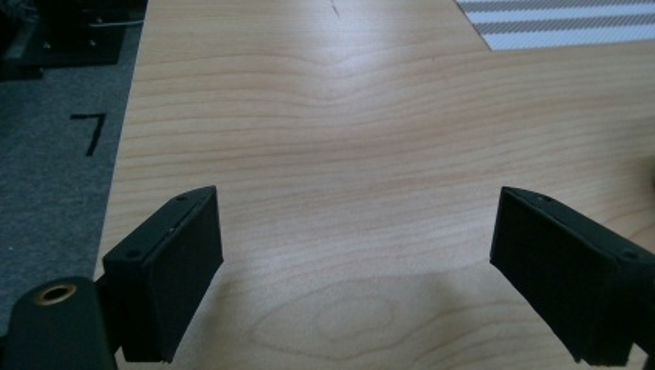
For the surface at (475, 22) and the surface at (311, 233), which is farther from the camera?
surface at (475, 22)
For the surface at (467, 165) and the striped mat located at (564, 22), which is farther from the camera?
striped mat located at (564, 22)
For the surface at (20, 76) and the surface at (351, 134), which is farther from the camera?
surface at (20, 76)
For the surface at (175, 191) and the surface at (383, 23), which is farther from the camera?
surface at (383, 23)
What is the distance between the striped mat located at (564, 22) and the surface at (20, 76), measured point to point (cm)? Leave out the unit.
136.8
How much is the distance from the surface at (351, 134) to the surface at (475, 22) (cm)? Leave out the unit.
12.1
